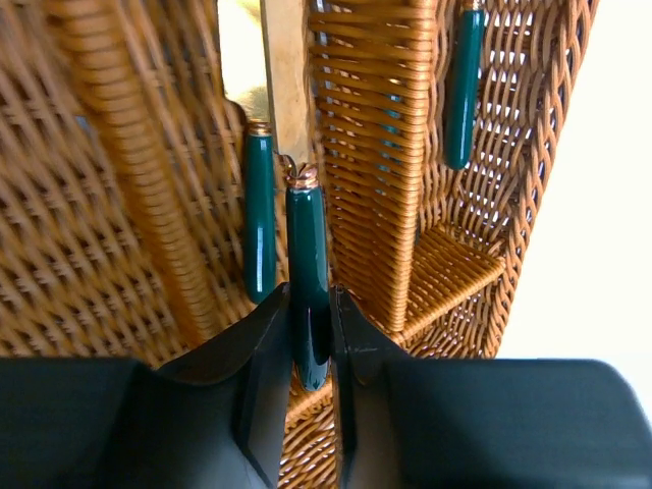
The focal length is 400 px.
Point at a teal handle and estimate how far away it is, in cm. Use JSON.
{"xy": [458, 138], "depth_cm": 21.9}
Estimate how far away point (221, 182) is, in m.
0.160
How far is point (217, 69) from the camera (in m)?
0.138
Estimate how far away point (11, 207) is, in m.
0.120
